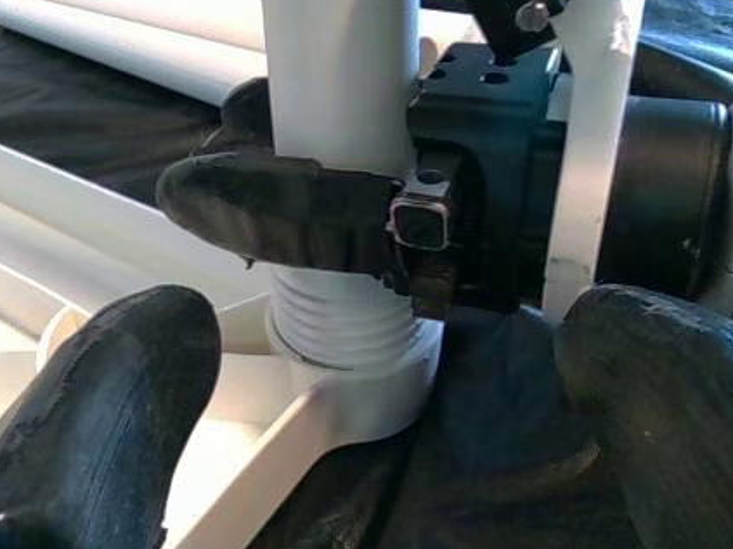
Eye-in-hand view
how far between the spot at 704,232 and the corner socket at 361,378
Use centimetres. Tell me briefly.
Just about 8.9 centimetres.
Tell me the distance from the viewpoint to the corner socket at 361,378. Use centimetres. Tell me briefly.
The corner socket at 361,378 sits about 18.5 centimetres away.
Please report the distance between the lens and the spot at 472,113. Use centimetres. Tell me briefly.
The spot at 472,113 sits about 14.2 centimetres away.
What distance separates the spot at 77,283 from the camera? Use centimetres. Tell me briefly.
It's roughly 25.5 centimetres from the lens.
Is the distance from the camera to the spot at 704,232 smaller than the distance from the camera to the spot at 203,219?
yes
Is the camera closer to the spot at 688,14 than to the spot at 51,194?
no
How much distance separates the camera from the spot at 316,234? Use centimetres. Tell me briefly.
About 15.2 centimetres.
The spot at 316,234 and the spot at 688,14: distance? Use centimetres. Tell me briefly.
Best guess: 36.7 centimetres.
